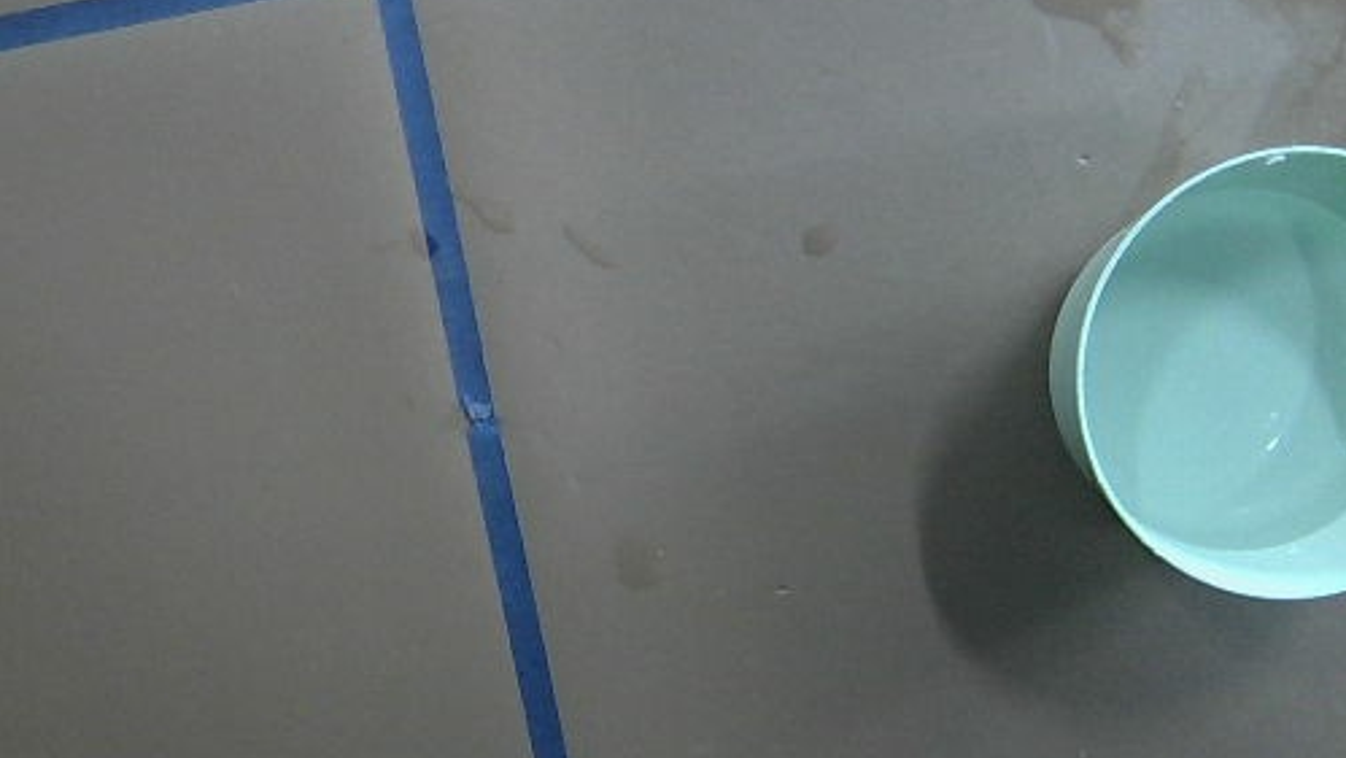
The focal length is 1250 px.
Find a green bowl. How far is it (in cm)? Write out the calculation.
Location: (1263, 379)
Edge pixels: (1235, 157), (1235, 592)
Apparent size = 592 - 157 = 435 px
Physical size ≈ 11.7 cm
Depth = focal length * physical size / apparent size = 1250 * 11.7 / 435 = 33.6 cm
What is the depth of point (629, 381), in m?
0.362
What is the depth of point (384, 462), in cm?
36.0
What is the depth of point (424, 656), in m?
0.362
